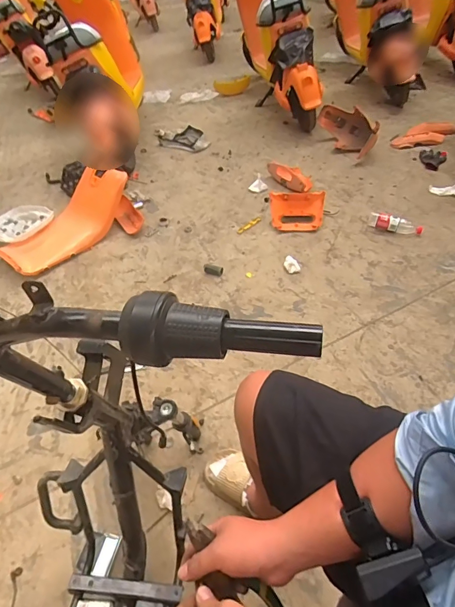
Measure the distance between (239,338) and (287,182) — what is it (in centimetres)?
185.8

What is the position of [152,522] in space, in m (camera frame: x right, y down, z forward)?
(-0.178, 0.519, 0.972)

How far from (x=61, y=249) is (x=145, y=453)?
1.064 metres

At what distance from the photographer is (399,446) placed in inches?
16.63

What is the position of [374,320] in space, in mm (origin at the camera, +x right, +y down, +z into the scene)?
(512, 57, 1351)

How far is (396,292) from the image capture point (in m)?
1.427

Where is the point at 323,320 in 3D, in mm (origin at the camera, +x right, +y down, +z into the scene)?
(333, 55, 1361)

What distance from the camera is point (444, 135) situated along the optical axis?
224.4cm

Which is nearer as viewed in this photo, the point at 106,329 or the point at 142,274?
the point at 106,329

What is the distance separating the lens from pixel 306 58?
7.104 ft

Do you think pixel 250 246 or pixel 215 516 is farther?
pixel 250 246

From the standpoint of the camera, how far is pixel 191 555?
0.495m

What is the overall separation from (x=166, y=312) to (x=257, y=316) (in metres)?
1.147

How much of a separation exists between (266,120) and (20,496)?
8.136ft

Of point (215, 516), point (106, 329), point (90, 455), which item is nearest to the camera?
point (106, 329)

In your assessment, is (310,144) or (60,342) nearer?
(60,342)

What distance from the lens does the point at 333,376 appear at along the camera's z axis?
118.6 cm

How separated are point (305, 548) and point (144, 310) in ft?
1.120

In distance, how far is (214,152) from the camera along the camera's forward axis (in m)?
2.338

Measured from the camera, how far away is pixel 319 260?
5.250ft

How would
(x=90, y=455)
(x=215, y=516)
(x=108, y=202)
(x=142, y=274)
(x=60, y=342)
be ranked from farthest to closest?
(x=108, y=202) → (x=142, y=274) → (x=60, y=342) → (x=90, y=455) → (x=215, y=516)

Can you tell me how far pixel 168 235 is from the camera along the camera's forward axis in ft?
5.921

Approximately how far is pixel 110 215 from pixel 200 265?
1.798 ft
